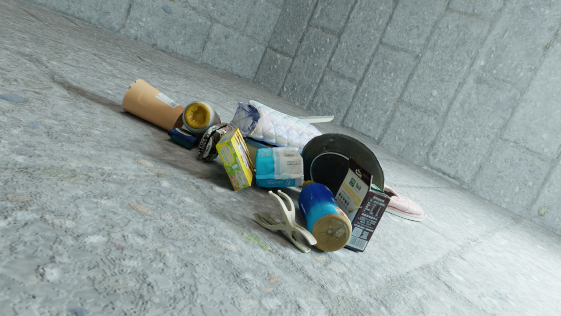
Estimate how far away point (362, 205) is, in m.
0.661
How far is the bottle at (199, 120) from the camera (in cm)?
91.1
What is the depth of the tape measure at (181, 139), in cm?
82.1
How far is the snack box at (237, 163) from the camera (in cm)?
73.9
